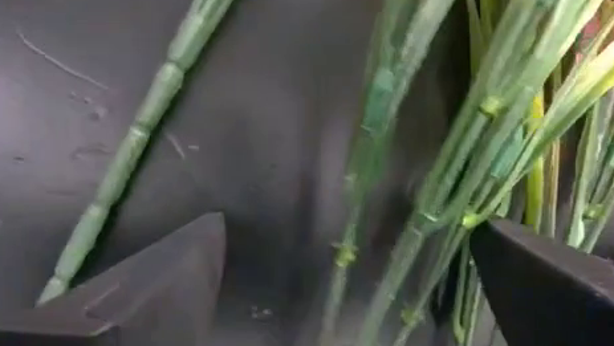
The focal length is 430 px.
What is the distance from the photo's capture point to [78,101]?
113 millimetres

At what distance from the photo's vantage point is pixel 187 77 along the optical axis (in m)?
0.117

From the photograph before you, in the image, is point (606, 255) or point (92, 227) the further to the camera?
point (606, 255)

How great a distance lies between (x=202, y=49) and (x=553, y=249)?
0.097 m

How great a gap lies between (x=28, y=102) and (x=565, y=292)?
0.129m

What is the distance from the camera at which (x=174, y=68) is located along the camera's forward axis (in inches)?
4.57

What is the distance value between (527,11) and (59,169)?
12.1 cm

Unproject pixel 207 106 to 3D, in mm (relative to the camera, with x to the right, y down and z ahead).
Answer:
(-27, -18, 118)

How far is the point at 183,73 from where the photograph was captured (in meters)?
0.117

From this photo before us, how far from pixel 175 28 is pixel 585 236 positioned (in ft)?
0.439

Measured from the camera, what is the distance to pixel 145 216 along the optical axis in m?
0.115

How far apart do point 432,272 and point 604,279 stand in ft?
0.174

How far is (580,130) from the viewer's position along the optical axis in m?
0.128

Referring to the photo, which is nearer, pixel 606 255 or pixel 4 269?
pixel 4 269

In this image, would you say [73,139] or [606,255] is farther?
[606,255]

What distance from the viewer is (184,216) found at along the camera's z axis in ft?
0.383

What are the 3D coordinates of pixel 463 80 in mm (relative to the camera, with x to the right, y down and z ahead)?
(47, -28, 127)

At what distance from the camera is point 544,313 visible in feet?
0.257

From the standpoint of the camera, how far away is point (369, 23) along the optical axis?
0.408 feet

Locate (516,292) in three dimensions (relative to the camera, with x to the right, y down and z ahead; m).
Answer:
(0.043, 0.024, 0.087)

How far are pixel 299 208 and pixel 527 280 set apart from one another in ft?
0.197
